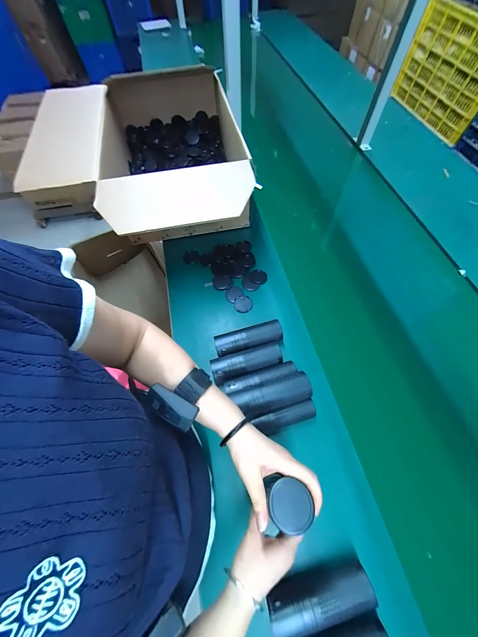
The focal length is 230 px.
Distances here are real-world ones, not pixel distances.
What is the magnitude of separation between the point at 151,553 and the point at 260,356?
375mm

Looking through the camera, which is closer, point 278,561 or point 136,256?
point 278,561

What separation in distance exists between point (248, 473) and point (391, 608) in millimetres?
595

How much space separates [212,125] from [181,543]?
119.9cm

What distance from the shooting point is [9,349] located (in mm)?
148

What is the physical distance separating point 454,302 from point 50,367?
113.7 centimetres

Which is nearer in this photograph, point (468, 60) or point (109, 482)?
point (109, 482)

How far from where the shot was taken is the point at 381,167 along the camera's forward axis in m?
1.018

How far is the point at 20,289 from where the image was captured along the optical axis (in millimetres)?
178

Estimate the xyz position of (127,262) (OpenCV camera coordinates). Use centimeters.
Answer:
(-68.9, -34.5, 144.6)

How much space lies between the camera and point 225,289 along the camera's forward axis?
67.5 cm

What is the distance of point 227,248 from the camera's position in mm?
727

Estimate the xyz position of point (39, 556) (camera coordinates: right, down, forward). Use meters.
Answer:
(-0.107, 0.127, 0.125)

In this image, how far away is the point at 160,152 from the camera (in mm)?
928

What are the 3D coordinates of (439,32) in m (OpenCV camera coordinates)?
(1.197, -1.707, 1.398)

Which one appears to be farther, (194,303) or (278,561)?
(194,303)

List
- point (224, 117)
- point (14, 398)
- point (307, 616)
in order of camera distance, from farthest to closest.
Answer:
point (224, 117) > point (307, 616) > point (14, 398)

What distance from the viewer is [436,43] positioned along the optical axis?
144.4 cm

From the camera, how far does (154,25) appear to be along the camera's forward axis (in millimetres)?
1709

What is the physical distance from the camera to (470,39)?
4.142 feet

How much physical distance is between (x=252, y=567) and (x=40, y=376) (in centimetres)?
33.0

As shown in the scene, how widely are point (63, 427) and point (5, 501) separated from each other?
3.9 cm

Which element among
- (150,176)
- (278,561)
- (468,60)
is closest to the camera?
(278,561)
